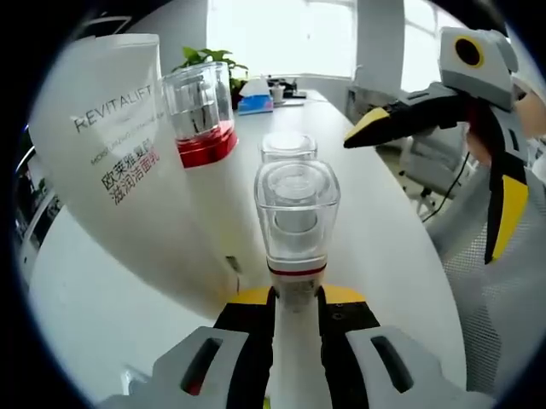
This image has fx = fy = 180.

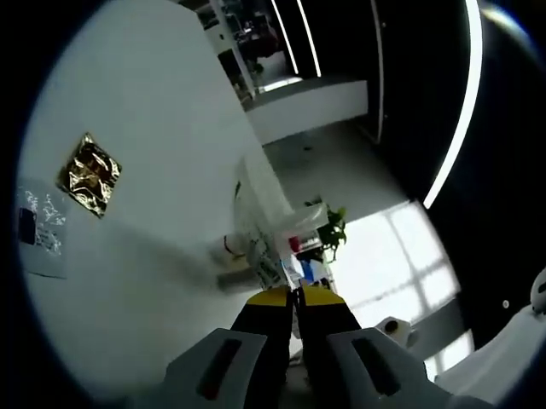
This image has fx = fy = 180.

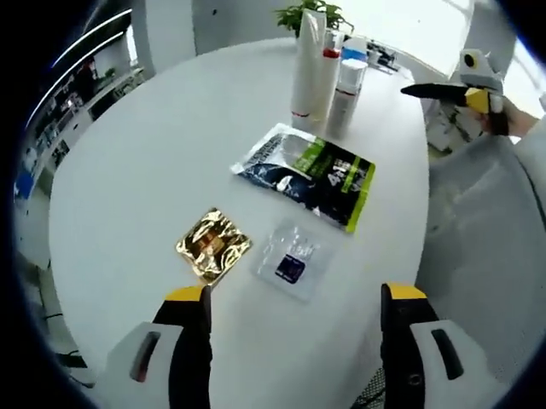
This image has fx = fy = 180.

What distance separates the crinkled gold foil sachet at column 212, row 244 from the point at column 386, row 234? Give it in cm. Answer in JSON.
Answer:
{"estimate_cm": 18.7}
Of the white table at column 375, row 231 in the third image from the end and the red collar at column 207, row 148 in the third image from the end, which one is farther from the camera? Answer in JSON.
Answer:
{"estimate": "white table"}
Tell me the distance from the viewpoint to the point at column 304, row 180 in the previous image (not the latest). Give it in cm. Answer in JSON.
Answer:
{"estimate_cm": 296.9}
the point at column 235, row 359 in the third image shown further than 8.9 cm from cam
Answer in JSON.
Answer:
{"estimate": true}
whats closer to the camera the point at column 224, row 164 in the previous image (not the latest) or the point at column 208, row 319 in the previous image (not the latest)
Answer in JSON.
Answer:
{"estimate": "point at column 208, row 319 in the previous image (not the latest)"}
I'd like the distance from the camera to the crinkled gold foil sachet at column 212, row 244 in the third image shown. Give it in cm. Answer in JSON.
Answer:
{"estimate_cm": 16.6}
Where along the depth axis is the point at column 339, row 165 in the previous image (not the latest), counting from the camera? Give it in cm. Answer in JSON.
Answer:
{"estimate_cm": 294.8}
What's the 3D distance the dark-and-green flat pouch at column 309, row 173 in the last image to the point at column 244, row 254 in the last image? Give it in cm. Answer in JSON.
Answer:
{"estimate_cm": 11.9}
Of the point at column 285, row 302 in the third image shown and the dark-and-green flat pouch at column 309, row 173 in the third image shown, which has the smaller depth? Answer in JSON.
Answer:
{"estimate": "point at column 285, row 302 in the third image shown"}
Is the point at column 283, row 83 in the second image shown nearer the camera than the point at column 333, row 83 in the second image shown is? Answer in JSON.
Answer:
{"estimate": false}
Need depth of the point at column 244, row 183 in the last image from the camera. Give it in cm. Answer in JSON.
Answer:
{"estimate_cm": 20.3}
